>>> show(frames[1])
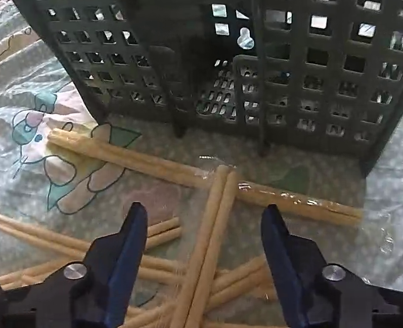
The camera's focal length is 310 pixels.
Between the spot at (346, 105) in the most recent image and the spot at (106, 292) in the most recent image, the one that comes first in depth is the spot at (106, 292) in the most recent image.
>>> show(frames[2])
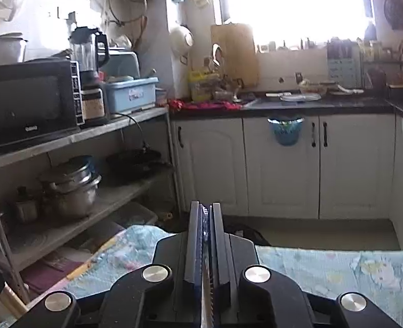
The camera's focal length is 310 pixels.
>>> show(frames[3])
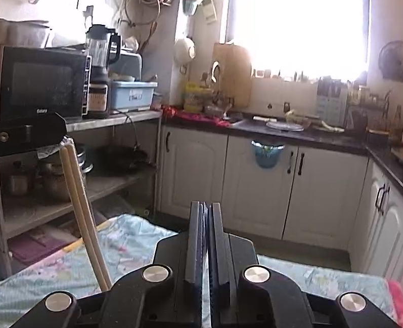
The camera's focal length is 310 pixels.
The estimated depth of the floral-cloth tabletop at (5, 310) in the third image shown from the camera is 44 cm.
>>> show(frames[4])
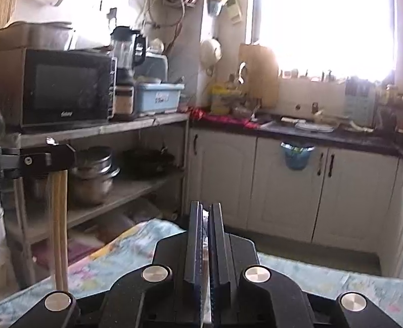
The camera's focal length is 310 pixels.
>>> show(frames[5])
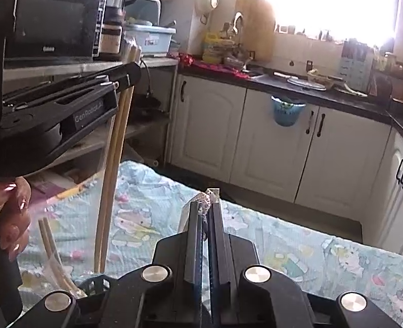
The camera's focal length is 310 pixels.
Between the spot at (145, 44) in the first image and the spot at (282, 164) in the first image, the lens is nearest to the spot at (145, 44) in the first image.
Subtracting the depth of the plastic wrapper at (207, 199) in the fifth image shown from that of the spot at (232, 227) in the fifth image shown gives 51 cm.
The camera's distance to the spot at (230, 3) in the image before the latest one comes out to 214 cm.
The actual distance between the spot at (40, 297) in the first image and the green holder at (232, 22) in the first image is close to 17 cm.
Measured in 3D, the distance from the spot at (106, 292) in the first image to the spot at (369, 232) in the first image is 12 cm.
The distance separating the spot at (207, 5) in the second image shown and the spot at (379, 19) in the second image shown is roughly 124 cm.
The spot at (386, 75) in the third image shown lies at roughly 183 cm from the camera.
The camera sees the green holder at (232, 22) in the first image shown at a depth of 17 cm.
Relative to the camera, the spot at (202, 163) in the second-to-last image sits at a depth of 192 cm.
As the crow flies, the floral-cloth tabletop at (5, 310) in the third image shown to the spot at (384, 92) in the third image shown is 230 cm.
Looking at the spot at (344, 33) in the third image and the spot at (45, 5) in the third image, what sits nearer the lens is the spot at (45, 5) in the third image.
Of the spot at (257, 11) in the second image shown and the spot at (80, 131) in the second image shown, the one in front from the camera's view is the spot at (80, 131) in the second image shown.
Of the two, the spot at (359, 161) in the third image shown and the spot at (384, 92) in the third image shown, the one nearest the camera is the spot at (359, 161) in the third image shown.
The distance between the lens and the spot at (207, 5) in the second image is 207 cm.
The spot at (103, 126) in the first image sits 19 cm from the camera.
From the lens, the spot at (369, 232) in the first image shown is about 13 cm away.
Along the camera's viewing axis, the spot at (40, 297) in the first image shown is 7 cm out.
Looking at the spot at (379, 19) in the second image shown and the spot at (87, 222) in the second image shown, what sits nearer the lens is the spot at (87, 222) in the second image shown.
